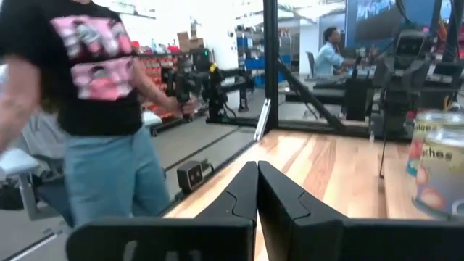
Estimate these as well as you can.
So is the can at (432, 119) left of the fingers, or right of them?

Right

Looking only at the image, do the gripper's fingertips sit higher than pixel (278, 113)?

No

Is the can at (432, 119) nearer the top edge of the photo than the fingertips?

Yes

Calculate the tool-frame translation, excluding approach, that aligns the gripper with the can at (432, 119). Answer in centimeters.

Right by 29.5 cm / down by 5.3 cm

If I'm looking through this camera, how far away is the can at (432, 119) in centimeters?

About 36.1 cm

